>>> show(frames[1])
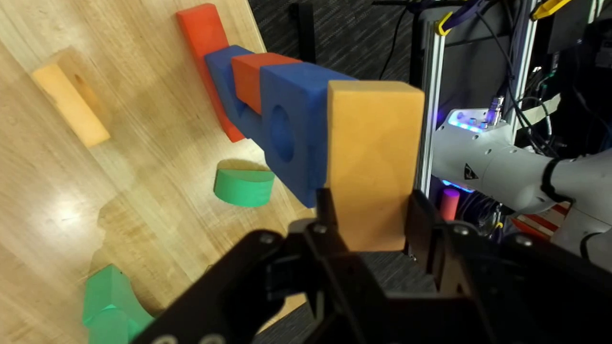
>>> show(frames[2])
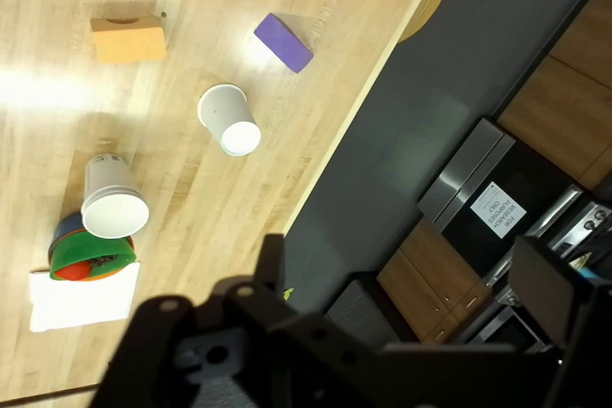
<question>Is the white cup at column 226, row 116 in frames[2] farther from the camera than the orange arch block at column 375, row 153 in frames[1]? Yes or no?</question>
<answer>yes</answer>
